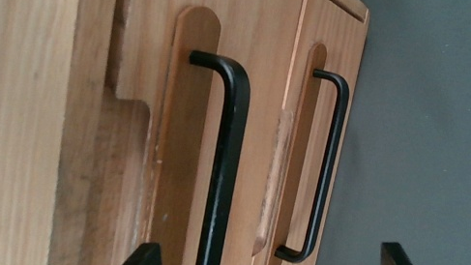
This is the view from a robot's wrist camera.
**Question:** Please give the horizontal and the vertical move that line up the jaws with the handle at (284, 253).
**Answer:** Right 0 centimetres; down 9 centimetres.

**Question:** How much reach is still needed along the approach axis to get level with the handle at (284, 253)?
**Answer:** 16 centimetres.

